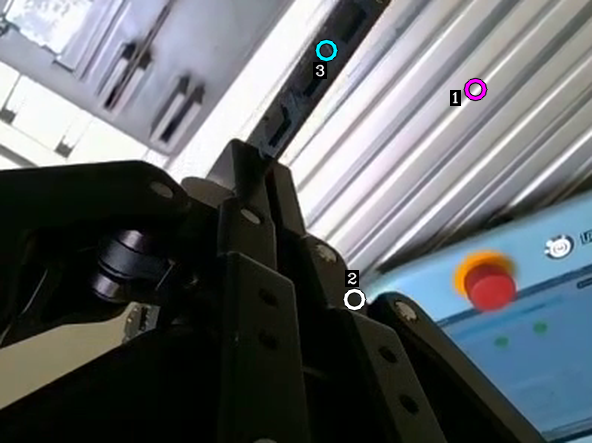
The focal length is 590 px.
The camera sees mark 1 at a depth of 359 mm.
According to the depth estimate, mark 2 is 115 mm from the camera.
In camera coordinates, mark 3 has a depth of 144 mm.
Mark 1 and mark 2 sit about 278 mm from each other.
